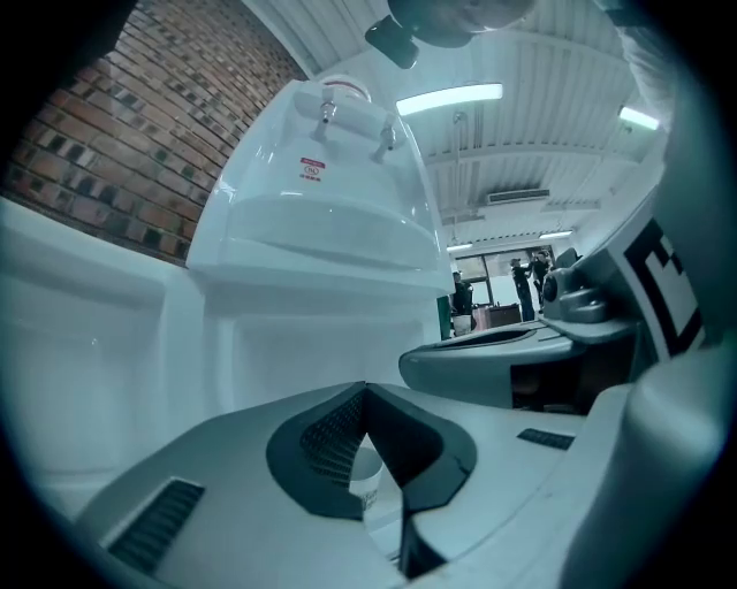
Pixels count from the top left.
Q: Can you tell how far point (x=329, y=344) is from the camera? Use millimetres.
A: 167
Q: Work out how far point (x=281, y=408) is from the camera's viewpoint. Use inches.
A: 2.5
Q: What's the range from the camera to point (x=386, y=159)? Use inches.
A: 10.6
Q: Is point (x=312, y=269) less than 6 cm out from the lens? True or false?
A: False
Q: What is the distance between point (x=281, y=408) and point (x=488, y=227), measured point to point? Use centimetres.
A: 501.5
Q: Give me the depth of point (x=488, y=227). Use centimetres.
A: 369.1
